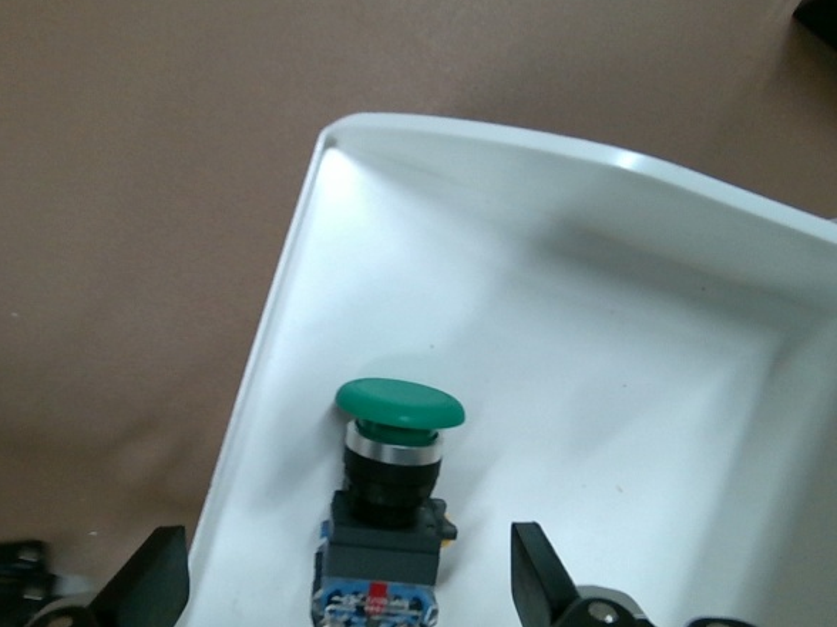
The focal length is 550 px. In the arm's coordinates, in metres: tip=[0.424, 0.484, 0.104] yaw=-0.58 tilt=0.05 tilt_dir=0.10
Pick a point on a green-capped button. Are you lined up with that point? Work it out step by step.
Green-capped button: pixel (385, 523)
Going straight down, the gripper lands at: (348, 533)
Offset right in the image ≈ 0.011 m
Offset up in the image ≈ 0.004 m
Image right, in the arm's axes = (cos(yaw), sin(yaw)) = (cos(-0.58), sin(-0.58)) = (0.836, -0.548)
Image up, in the arm's axes = (-sin(yaw), cos(yaw)) = (0.548, 0.836)
Move = offset right × image right + offset up × image up = 0.011 × (0.836, -0.548) + 0.004 × (0.548, 0.836) = (0.011, -0.003) m
New position = tip + move = (0.424, 0.484) + (0.011, -0.003) = (0.435, 0.481) m
Length of the move = √(0.011² + (-0.003)²) = 0.011 m
Lined up (within 0.02 m)? 0.011 < 0.02, so yes
